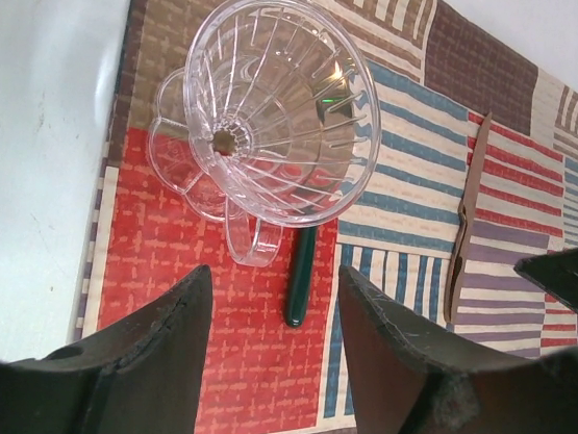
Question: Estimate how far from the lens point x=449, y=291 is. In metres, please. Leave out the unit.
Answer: 0.372

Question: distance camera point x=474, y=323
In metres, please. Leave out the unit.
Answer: 0.393

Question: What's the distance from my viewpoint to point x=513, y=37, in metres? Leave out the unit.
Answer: 0.446

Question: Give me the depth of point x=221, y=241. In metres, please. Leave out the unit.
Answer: 0.249

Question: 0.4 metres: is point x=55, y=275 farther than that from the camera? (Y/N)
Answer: N

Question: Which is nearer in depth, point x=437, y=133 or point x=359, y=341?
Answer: point x=359, y=341

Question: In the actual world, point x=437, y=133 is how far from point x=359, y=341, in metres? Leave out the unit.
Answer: 0.304

